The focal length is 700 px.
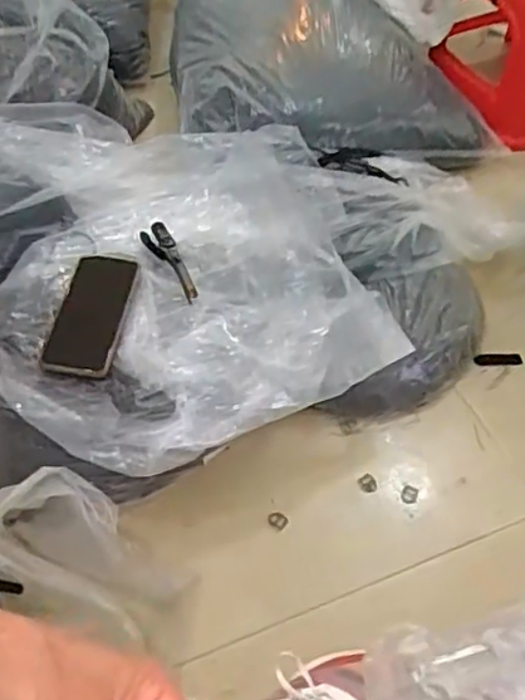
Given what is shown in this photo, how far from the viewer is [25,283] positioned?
804 millimetres

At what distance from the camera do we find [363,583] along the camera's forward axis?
31.67 inches

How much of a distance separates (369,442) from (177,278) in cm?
32.0

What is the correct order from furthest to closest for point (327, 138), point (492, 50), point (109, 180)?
point (492, 50) > point (327, 138) > point (109, 180)

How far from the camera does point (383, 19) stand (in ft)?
4.354

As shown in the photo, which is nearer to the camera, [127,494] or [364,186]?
[127,494]

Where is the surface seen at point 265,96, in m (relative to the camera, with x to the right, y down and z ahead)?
(0.003, -0.414, 1.136)

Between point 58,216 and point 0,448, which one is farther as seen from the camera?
point 58,216

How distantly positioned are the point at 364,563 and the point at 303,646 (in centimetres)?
11.7

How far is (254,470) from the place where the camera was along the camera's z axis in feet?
2.899

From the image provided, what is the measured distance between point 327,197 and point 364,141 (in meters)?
0.222

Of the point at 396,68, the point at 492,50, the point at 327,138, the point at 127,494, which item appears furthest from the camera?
the point at 492,50

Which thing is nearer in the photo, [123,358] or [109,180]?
[123,358]

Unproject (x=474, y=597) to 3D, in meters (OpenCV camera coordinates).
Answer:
(0.225, 0.265, 0.792)

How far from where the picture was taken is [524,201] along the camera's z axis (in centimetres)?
121.4

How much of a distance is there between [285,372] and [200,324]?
10.7 centimetres

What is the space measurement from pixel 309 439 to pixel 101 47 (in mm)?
756

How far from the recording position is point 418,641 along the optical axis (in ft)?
2.001

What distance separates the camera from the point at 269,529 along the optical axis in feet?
2.766

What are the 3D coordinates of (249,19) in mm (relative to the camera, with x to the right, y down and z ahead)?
(-24, -558, 1169)

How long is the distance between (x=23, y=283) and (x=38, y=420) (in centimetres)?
17.9

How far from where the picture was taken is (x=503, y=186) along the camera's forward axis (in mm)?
1216

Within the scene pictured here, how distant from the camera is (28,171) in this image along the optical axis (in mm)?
905
